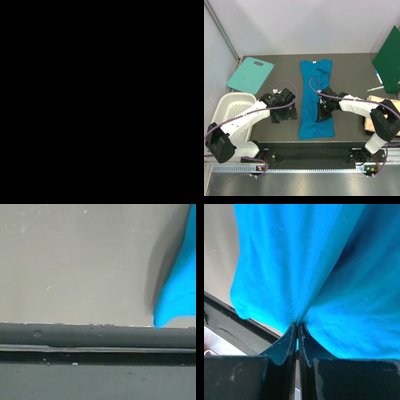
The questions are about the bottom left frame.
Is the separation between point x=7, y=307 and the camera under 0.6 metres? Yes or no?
yes
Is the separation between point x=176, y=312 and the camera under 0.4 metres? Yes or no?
yes
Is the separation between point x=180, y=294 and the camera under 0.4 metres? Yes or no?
yes
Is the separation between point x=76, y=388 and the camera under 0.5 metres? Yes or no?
yes
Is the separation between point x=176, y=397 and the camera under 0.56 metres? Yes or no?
yes
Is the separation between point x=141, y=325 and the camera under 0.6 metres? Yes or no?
yes
